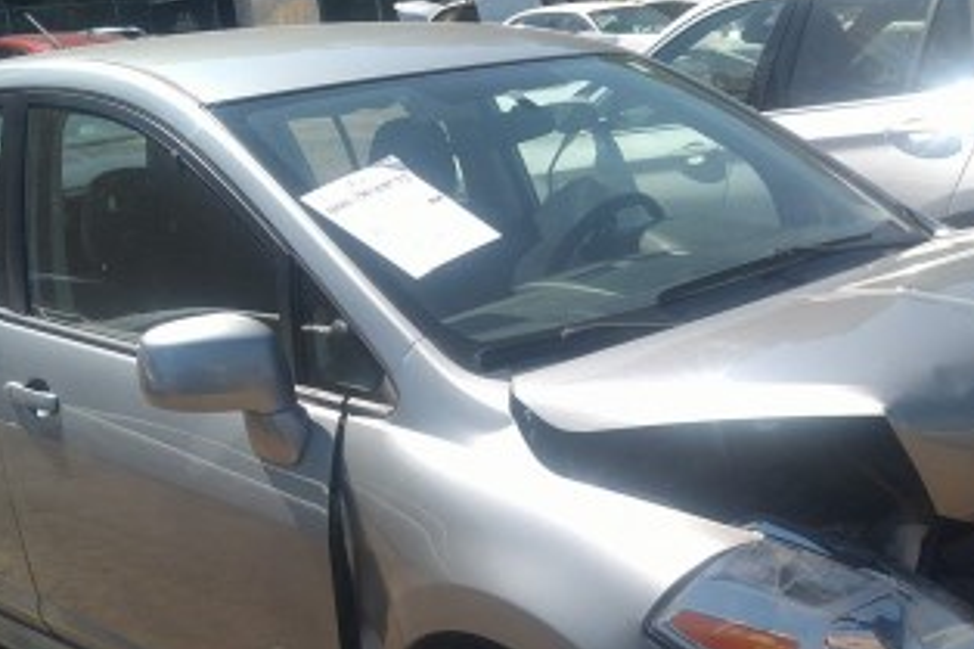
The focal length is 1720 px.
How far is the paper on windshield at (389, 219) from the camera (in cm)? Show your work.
Edge pixels: (301, 198), (500, 237)
Physical span ≈ 40.6 cm
Span in the image = √((500 - 301)² + (237 - 198)²) = 203 px
Distance from the camera = focal length × physical span / span in the image = 1720 × 40.6 / 203 = 344.0 cm
